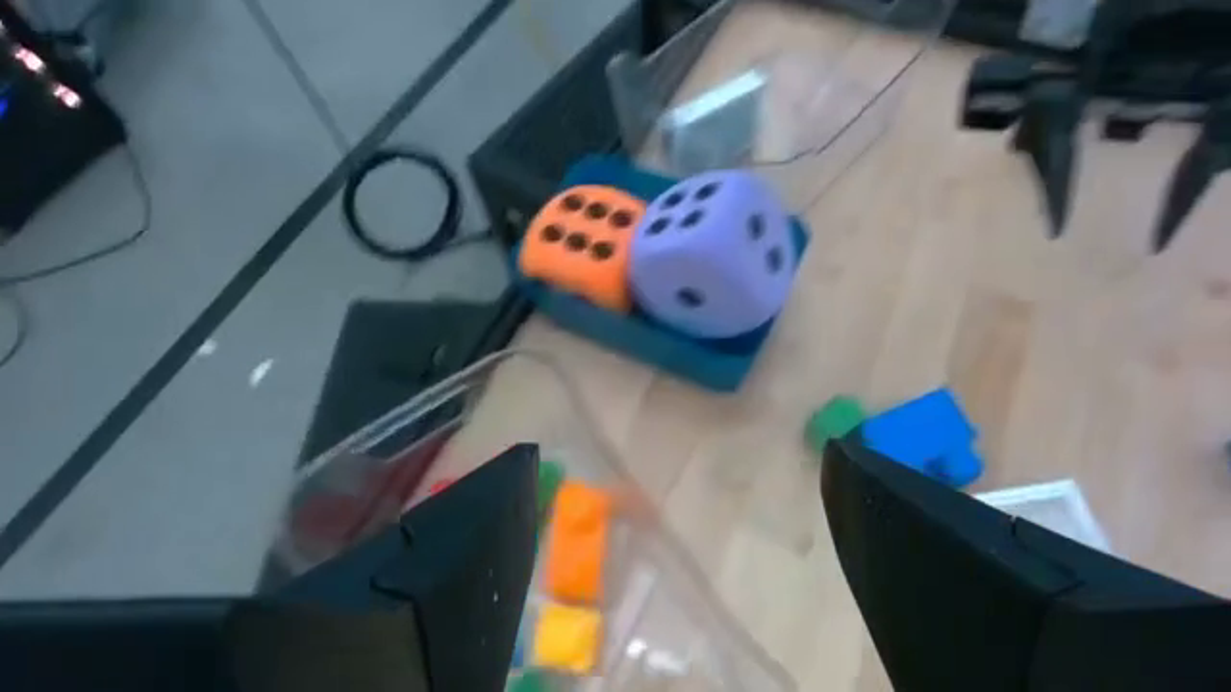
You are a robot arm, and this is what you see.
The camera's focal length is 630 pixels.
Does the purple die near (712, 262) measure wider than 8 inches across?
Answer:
no
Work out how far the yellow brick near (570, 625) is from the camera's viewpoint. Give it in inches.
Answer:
14.0 inches
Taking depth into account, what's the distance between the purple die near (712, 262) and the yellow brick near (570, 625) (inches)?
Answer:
8.8 inches
